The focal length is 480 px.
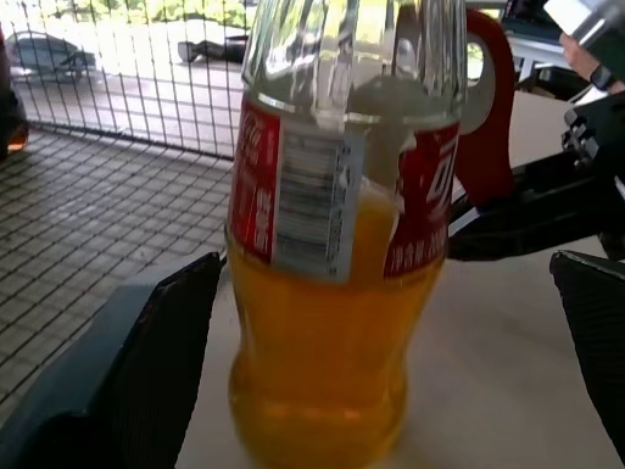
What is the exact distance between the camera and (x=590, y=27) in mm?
135

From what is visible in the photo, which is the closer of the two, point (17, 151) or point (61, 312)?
point (61, 312)

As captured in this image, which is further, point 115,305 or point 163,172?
point 163,172

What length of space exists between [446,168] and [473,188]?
7.0 centimetres

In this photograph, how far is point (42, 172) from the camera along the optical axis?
30.3cm

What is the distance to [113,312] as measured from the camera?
0.071 m

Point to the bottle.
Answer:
[345, 245]

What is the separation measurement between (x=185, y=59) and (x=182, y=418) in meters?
0.520

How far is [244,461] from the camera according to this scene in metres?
0.145

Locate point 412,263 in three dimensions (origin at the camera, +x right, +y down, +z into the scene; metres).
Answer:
(0.023, 0.007, 0.109)

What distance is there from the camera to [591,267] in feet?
0.274

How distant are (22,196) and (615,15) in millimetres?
290

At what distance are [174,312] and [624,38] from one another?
141 millimetres

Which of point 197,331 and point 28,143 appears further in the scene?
point 28,143

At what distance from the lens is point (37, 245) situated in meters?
0.236

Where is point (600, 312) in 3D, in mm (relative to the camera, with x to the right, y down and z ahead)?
(50, 13, 79)

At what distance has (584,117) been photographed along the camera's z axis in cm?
17.0

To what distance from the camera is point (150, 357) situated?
0.223ft
